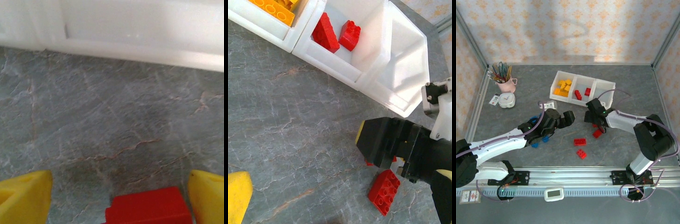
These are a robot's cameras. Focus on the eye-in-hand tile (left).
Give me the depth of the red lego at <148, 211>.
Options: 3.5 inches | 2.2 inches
3.5 inches
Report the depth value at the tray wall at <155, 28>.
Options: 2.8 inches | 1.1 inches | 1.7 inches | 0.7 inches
2.8 inches
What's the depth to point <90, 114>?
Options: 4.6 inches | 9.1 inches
4.6 inches
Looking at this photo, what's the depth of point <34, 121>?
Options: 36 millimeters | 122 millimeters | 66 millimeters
122 millimeters
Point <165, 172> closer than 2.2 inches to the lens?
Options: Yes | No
No
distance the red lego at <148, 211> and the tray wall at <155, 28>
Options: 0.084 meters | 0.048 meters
0.084 meters
